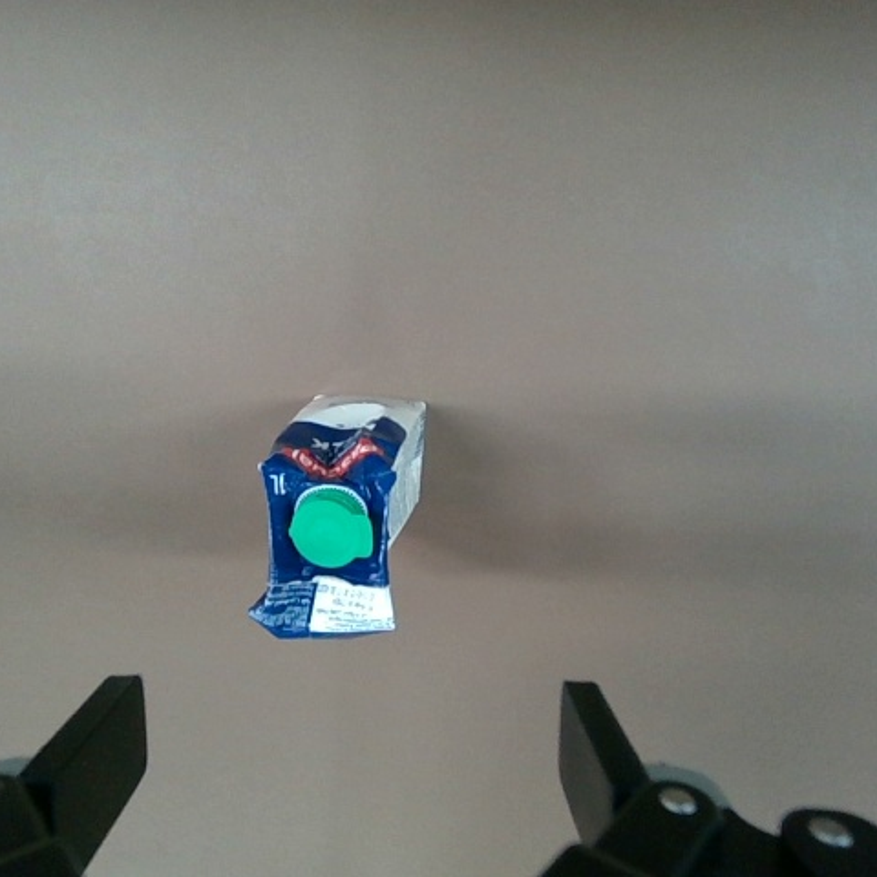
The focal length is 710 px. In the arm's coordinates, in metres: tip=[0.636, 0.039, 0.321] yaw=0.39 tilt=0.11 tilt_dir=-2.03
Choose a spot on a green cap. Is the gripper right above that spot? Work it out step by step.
Green cap: at (331, 530)
Where the gripper would land: (423, 447)
Offset right in the image ≈ -0.028 m
Offset up in the image ≈ 0.000 m
Image right, in the arm's axes = (cos(yaw), sin(yaw)) = (cos(0.39), sin(0.39)) = (0.925, 0.380)
Image up, in the arm's axes = (-sin(yaw), cos(yaw)) = (-0.380, 0.925)
Move = offset right × image right + offset up × image up = -0.028 × (0.925, 0.380) + 0.000 × (-0.380, 0.925) = (-0.026, -0.011) m
Goal = tip + move = (0.636, 0.039) + (-0.026, -0.011) = (0.610, 0.028) m
Distance to move = √((-0.026)² + (-0.011)²) = 0.028 m
Lined up (within 0.02 m)? 0.028 ≥ 0.02, so no
